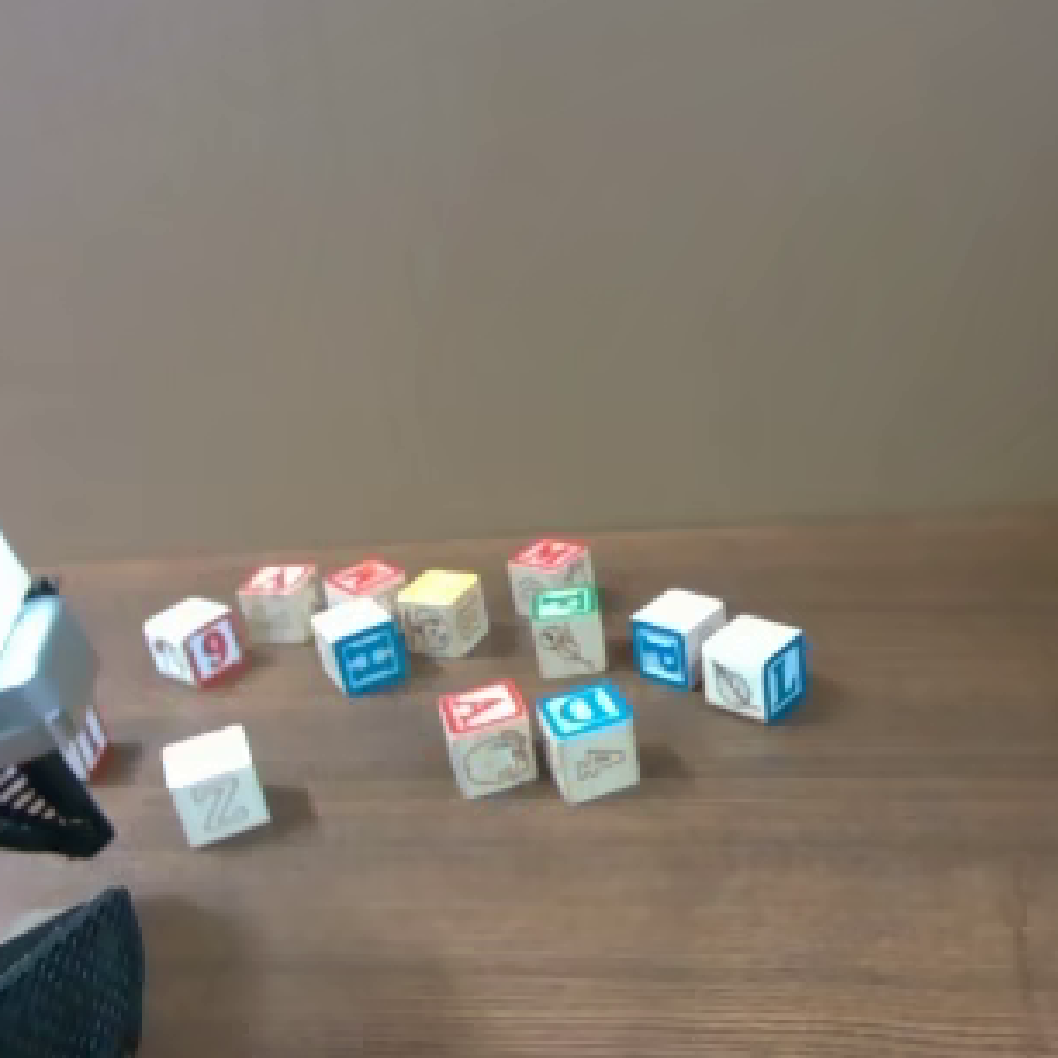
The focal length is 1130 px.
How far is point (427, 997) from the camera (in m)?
0.343
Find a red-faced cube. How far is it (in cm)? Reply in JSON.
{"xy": [191, 634], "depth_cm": 52.1}
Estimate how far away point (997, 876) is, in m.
0.365
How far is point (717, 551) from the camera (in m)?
0.609
